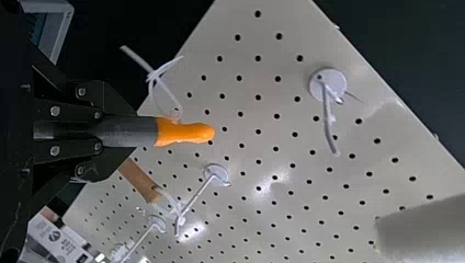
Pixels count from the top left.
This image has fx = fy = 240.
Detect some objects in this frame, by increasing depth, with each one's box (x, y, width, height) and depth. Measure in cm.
white plastic hook: [309, 68, 39, 88]; 22.8 cm
brown wooden handle: [118, 158, 44, 46]; 23.5 cm
white pegboard: [65, 0, 400, 263]; 25.0 cm
white plastic hook: [174, 163, 57, 74]; 31.5 cm
white plastic hook: [111, 215, 55, 48]; 39.9 cm
white box: [27, 214, 66, 49]; 40.7 cm

